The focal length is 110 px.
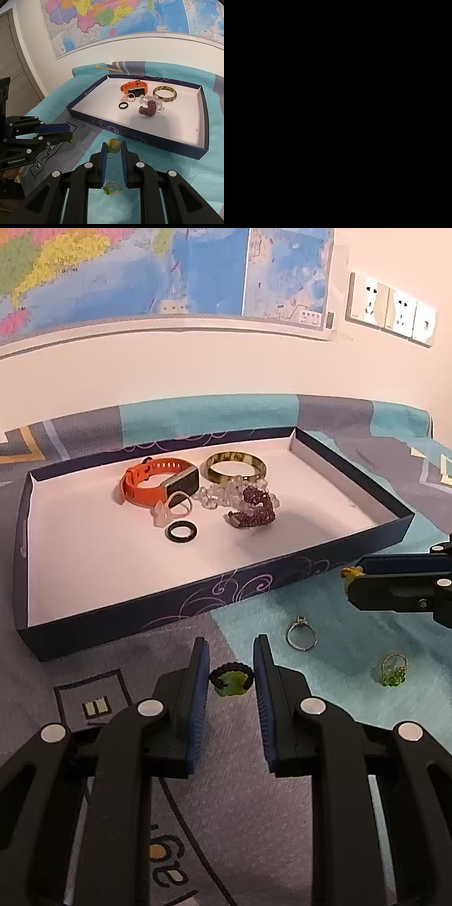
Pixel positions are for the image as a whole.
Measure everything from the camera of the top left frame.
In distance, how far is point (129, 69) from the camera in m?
0.39

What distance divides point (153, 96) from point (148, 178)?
0.22 meters

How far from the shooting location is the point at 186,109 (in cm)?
18.6

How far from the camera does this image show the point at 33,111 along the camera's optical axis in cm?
37.7

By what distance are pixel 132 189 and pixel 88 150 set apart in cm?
10.1

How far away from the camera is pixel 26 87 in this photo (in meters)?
0.99

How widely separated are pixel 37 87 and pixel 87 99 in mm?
1281

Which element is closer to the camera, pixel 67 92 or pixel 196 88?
pixel 196 88

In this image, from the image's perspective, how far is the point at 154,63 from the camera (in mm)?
316

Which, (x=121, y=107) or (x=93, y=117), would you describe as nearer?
(x=93, y=117)

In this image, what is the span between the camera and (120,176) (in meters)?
0.13

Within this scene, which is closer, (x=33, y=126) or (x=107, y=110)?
(x=33, y=126)

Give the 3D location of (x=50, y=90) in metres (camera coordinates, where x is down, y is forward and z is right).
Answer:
(-0.265, 1.095, -0.726)

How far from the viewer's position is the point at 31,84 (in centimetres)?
104.5

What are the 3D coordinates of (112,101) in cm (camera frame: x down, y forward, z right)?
(-2.5, 26.6, 0.1)

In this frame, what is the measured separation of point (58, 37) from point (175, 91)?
69.6cm

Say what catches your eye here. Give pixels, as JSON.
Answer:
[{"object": "bead ring", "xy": [114, 146]}, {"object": "map", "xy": [130, 17]}]

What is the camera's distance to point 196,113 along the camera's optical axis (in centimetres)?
17.1
